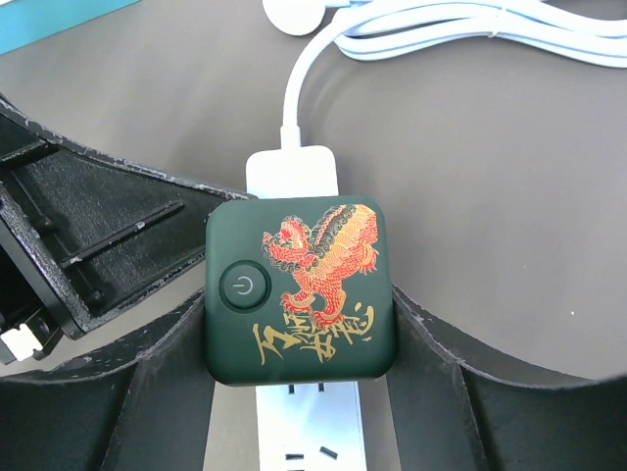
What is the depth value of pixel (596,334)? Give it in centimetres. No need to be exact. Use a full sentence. From the look of it, pixel (596,334) is 17cm from the camera.
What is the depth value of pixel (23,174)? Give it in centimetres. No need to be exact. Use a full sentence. From the look of it, pixel (23,174) is 13cm from the camera.
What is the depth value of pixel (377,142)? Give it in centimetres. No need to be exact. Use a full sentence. From the look of it, pixel (377,142) is 21cm from the camera.
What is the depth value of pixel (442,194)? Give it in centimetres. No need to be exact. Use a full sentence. From the look of it, pixel (442,194) is 19cm from the camera.
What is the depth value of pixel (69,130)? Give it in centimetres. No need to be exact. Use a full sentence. From the look of it, pixel (69,130) is 25cm from the camera.
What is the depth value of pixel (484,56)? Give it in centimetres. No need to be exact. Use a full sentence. From the look of it, pixel (484,56) is 20cm from the camera.
